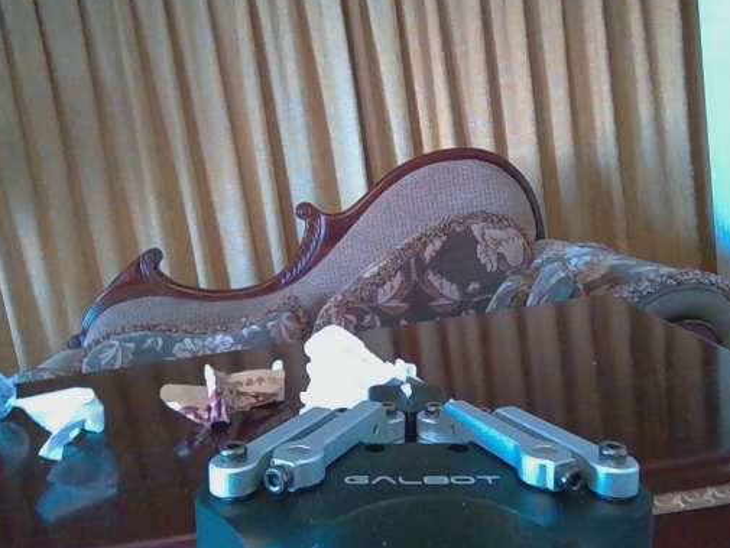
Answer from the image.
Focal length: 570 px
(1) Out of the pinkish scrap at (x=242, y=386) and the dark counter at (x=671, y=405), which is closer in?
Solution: the dark counter
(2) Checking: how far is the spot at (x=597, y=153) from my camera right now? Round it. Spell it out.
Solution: eight feet
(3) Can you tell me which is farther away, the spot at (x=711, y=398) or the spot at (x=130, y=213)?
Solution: the spot at (x=130, y=213)
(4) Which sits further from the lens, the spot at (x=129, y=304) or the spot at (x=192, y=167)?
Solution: the spot at (x=192, y=167)
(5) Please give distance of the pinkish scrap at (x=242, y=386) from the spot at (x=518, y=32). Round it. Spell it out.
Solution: eight feet
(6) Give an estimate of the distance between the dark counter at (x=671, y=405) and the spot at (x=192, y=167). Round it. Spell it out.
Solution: eight feet
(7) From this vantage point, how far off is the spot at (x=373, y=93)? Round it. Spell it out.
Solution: eight feet
